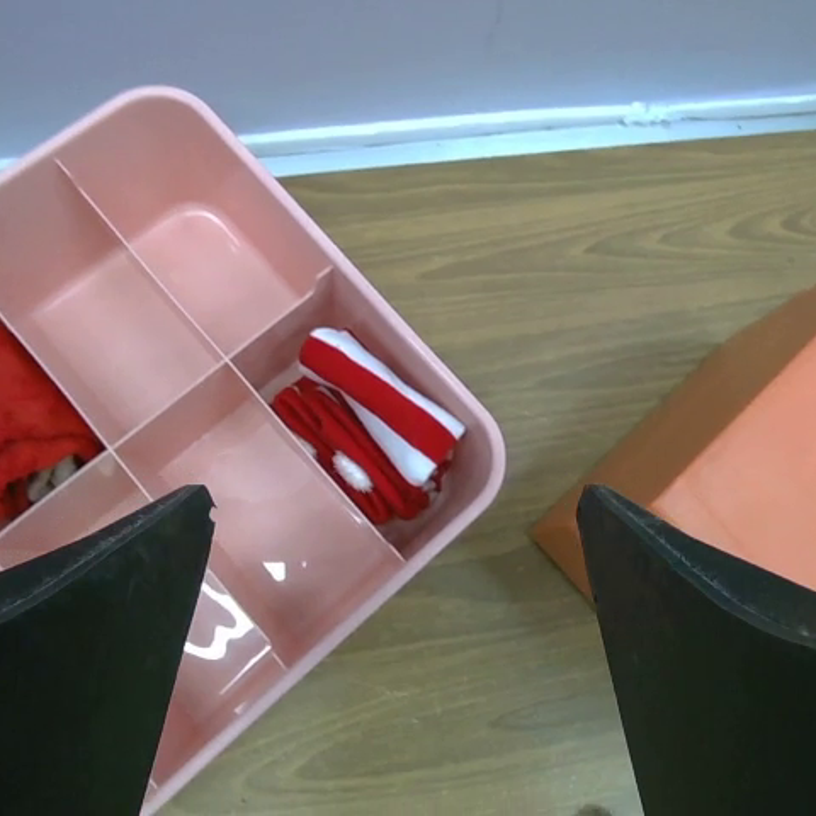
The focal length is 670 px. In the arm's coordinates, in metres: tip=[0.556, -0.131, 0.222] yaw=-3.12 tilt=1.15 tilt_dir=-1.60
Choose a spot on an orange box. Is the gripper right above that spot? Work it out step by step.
Orange box: at (801, 454)
Spot straight below the gripper: (363, 556)
Offset right in the picture ≈ 0.136 m
Offset up in the picture ≈ 0.023 m
Picture right, in the arm's axes = (cos(yaw), sin(yaw)) = (cos(-3.12), sin(-3.12)) = (-1.000, -0.022)
Picture up, in the arm's axes = (-sin(yaw), cos(yaw)) = (0.022, -1.000)
Move = offset right × picture right + offset up × picture up = 0.136 × (-1.000, -0.022) + 0.023 × (0.022, -1.000) = (-0.135, -0.026) m
New position = tip + move = (0.556, -0.131) + (-0.135, -0.026) = (0.421, -0.157) m
Distance to move = √((-0.135)² + (-0.026)²) = 0.137 m
Lined up (within 0.02 m)? 0.137 ≥ 0.02, so no
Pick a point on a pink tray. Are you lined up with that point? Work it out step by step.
Pink tray: at (152, 322)
Spot straight below the gripper: (363, 556)
Offset right in the picture ≈ -0.113 m
Offset up in the picture ≈ 0.119 m
Picture right, in the arm's axes = (cos(yaw), sin(yaw)) = (cos(-3.12), sin(-3.12)) = (-1.000, -0.022)
Picture up, in the arm's axes = (-sin(yaw), cos(yaw)) = (0.022, -1.000)
Move = offset right × picture right + offset up × picture up = -0.113 × (-1.000, -0.022) + 0.119 × (0.022, -1.000) = (0.116, -0.117) m
New position = tip + move = (0.556, -0.131) + (0.116, -0.117) = (0.672, -0.248) m
Distance to move = √(0.116² + (-0.117)²) = 0.165 m
Lined up (within 0.02 m)? 0.165 ≥ 0.02, so no
